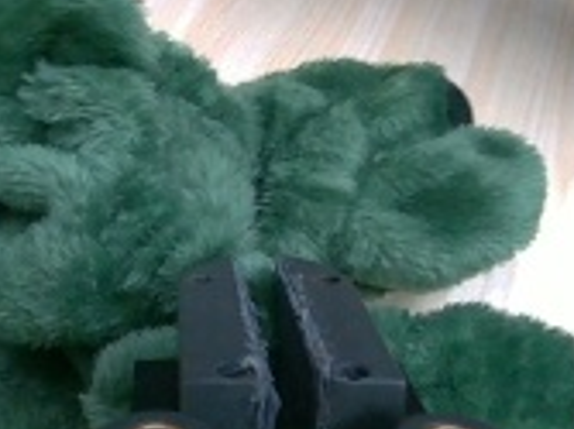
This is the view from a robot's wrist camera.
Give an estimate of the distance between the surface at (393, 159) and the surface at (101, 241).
79 millimeters
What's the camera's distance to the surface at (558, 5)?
294 millimeters
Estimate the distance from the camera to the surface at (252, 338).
89 millimeters
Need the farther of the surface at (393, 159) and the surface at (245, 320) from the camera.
the surface at (393, 159)
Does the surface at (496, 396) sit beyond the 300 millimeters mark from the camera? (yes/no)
no
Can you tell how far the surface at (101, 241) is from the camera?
126 millimeters
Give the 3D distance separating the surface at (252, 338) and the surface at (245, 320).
4 millimeters
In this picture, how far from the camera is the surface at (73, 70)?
146 millimeters
